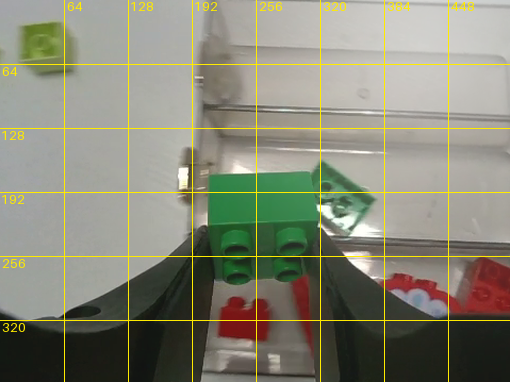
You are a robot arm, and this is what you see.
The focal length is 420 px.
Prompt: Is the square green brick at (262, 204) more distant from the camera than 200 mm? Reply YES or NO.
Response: NO

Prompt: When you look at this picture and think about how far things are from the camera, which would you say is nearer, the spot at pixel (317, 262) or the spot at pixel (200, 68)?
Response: The spot at pixel (317, 262)

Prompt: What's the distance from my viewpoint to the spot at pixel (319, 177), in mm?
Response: 288 mm

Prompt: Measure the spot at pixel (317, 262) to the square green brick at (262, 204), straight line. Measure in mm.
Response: 28 mm

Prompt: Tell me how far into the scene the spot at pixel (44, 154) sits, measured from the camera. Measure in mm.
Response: 334 mm

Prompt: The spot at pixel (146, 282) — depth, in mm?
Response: 95 mm

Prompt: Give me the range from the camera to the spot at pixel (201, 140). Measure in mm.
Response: 270 mm

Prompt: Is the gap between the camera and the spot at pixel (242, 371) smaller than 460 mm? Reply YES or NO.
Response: YES

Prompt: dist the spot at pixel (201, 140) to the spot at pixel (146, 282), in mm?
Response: 183 mm

